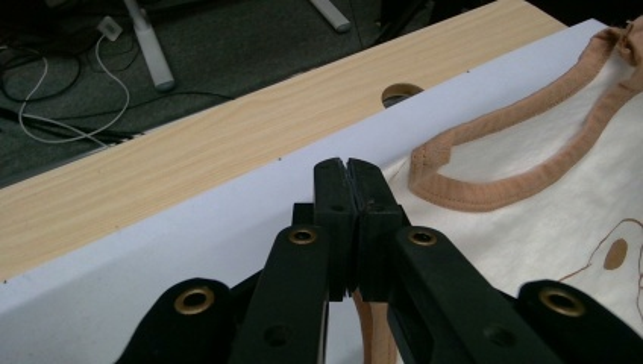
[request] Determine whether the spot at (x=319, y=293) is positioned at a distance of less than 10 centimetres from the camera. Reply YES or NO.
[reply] YES.
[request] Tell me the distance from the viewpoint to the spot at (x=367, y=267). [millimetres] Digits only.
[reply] 84
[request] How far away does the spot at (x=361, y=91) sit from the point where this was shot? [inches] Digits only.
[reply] 13.1
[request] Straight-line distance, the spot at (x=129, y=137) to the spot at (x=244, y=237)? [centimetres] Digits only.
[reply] 103.0
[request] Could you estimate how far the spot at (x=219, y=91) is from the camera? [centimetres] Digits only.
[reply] 118.3
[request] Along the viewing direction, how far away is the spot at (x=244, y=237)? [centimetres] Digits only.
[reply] 22.9
